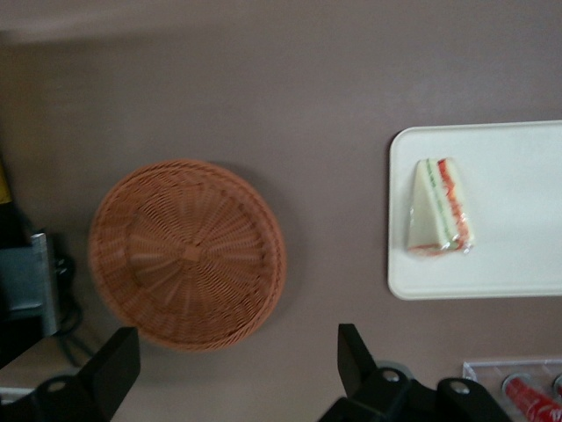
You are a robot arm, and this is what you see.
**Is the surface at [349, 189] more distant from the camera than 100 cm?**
Nope.

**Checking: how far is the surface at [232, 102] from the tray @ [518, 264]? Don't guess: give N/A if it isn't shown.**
50.8 cm.

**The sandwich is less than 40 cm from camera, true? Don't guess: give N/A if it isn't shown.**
Nope.

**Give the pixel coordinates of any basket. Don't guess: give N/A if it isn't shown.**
[186, 253]

